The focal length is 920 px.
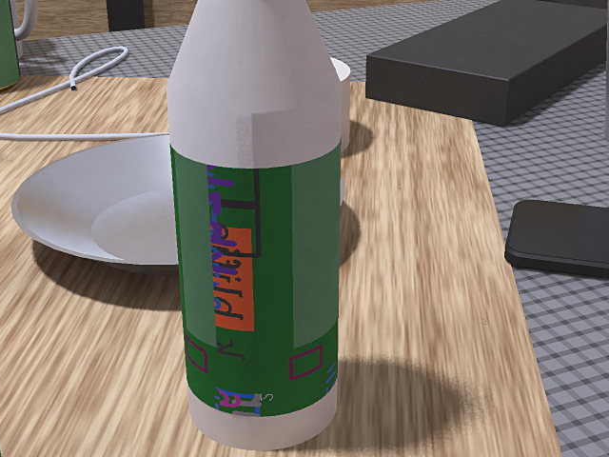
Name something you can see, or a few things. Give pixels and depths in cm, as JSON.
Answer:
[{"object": "box", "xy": [491, 60], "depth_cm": 67.2}]

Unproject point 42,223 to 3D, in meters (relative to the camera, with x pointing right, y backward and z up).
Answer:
(-0.132, -0.464, 0.003)

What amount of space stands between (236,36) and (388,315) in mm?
180

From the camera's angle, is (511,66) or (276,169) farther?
(511,66)

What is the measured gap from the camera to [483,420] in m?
0.347

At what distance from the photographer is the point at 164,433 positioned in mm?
341

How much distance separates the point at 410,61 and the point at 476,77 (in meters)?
0.054

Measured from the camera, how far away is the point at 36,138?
24.38 inches

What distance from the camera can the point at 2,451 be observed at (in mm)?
332

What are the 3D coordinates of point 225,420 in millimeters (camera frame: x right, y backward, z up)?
(-28, -330, -68)

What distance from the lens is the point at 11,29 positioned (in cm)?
71.6

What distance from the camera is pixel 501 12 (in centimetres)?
81.1

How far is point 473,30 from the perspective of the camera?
2.468ft

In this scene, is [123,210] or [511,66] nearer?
[123,210]

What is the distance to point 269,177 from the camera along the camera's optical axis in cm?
28.6

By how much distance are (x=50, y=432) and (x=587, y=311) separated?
23.9cm

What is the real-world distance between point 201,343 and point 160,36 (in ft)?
1.998
